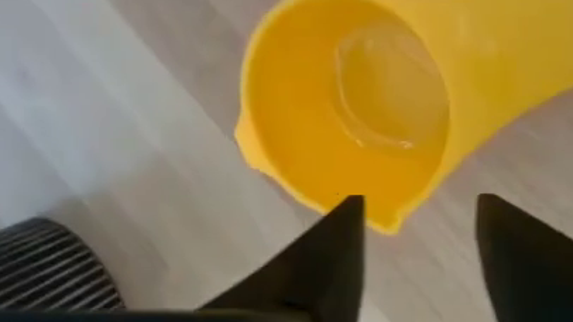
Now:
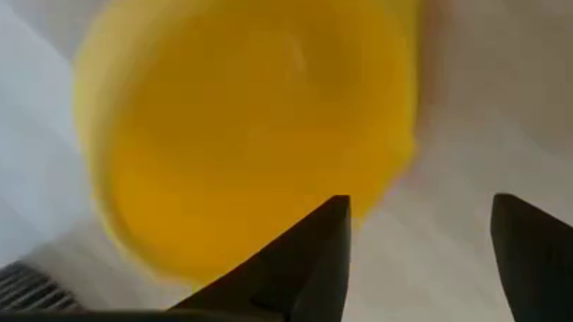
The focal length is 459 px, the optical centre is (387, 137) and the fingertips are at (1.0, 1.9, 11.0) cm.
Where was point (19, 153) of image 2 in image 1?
[67, 111]
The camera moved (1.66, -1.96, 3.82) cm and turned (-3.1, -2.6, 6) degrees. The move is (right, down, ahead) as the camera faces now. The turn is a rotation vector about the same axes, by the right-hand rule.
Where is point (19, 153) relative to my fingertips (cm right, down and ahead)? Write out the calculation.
Same point in image 1: (67, 111)
Lens distortion: small
Corrected for the turn = (67, 111) rotated by (3.1, 2.6, -6) degrees = (94, 119)
Shift in x = 94 - 19 = 75 px
Pixels from centre = 94 - 387 = -293 px
Depth = (focal length · move right - pixels from centre · move ahead) / shift = (459 · 1.66 - (-293) · 3.82) / 75 = (761.94 - (-1119.26)) / 75 = 1881.2 / 75 = 25.1 cm
Right of the camera ≈ -20.5 cm
Down from the camera ≈ 0.9 cm
From the fingertips = (right, down, depth) - fingertips = (-20.5, 0.9, 25.1) - (1.0, 1.9, 11.0) = (-21.5, -1.0, 14.1) cm
Between the fingers? no
